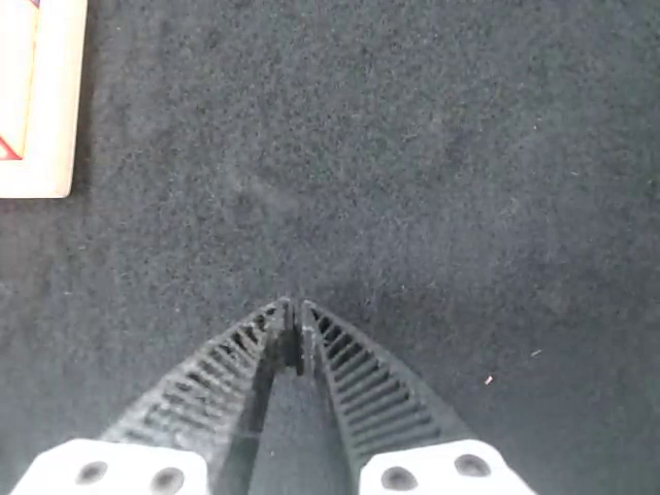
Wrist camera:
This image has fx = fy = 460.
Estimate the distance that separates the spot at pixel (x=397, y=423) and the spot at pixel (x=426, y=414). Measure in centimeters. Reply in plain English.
Straight line: 0.6 cm.
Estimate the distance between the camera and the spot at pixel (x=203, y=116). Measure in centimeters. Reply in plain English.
15.3 cm or so.
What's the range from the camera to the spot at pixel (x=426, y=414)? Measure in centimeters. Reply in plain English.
8.5 cm or so.
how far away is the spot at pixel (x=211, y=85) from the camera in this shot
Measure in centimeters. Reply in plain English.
It's 15.4 cm away.
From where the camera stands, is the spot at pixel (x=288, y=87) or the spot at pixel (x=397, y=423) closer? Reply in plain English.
The spot at pixel (x=397, y=423).
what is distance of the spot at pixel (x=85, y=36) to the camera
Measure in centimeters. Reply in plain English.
15.8 cm.
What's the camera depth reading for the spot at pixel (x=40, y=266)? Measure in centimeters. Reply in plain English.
15.1 cm.
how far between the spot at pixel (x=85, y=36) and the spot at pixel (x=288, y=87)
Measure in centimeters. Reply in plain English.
About 7.2 cm.
